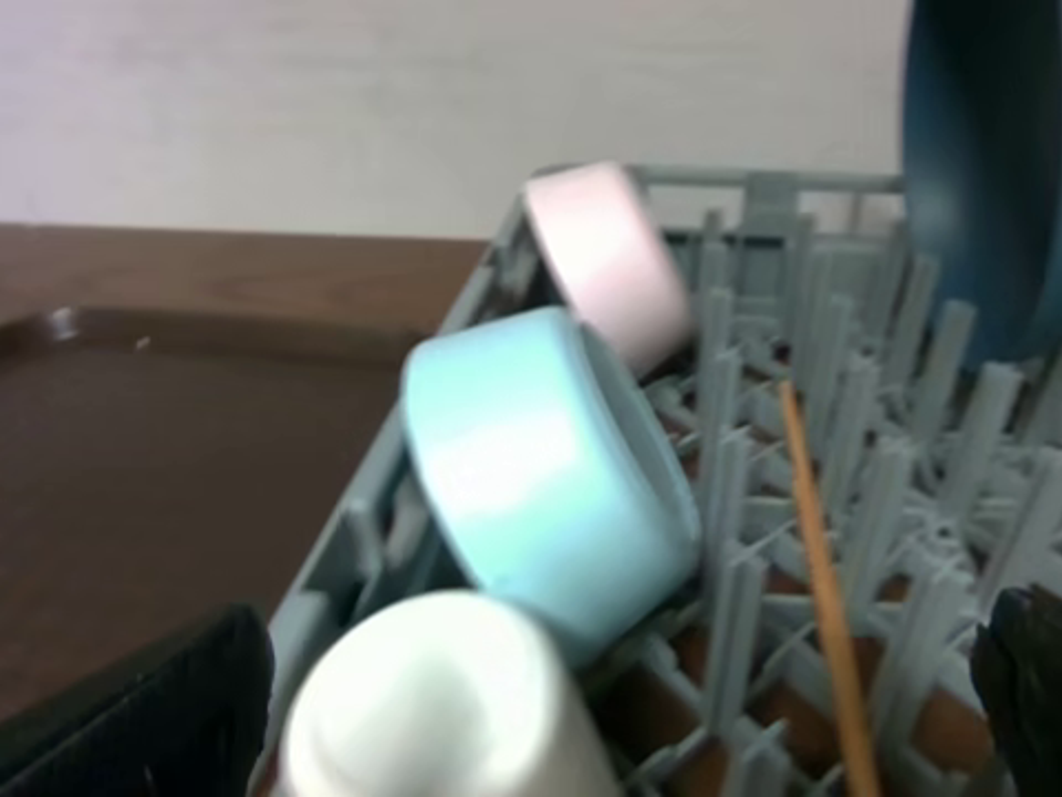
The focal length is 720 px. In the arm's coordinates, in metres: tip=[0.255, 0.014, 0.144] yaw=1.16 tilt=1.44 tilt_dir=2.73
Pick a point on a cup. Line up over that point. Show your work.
Cup: pixel (432, 709)
Spot straight below the gripper: below the image
Gap right in the image ≈ -0.039 m
Gap up in the image ≈ 0.030 m
Image right, in the arm's axes = (cos(yaw), sin(yaw)) = (cos(1.16), sin(1.16)) = (0.399, 0.917)
Image up, in the arm's axes = (-sin(yaw), cos(yaw)) = (-0.917, 0.399)
Move = gap right × image right + gap up × image up = -0.039 × (0.399, 0.917) + 0.030 × (-0.917, 0.399) = (-0.043, -0.024) m
Target = tip + move = (0.255, 0.014) + (-0.043, -0.024) = (0.212, -0.010) m
Distance to move = √((-0.043)² + (-0.024)²) = 0.049 m
Lined up already (within 0.02 m)? 0.049 ≥ 0.02, so no
